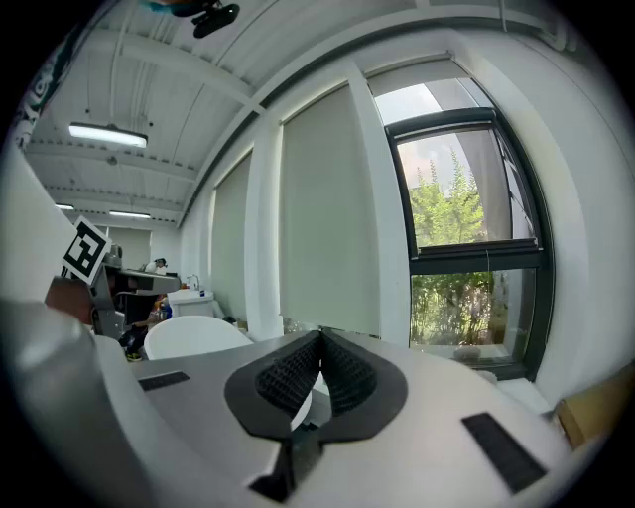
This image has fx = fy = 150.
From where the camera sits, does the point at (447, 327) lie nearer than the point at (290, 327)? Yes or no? yes
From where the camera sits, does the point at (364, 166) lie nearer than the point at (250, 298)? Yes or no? yes
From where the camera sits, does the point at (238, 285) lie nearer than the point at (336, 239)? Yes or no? no
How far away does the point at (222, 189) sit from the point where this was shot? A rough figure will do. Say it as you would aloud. two hundred seventeen centimetres
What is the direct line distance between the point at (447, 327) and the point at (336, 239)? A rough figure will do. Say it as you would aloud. eighty-four centimetres
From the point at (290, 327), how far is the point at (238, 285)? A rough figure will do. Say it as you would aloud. eighty-four centimetres
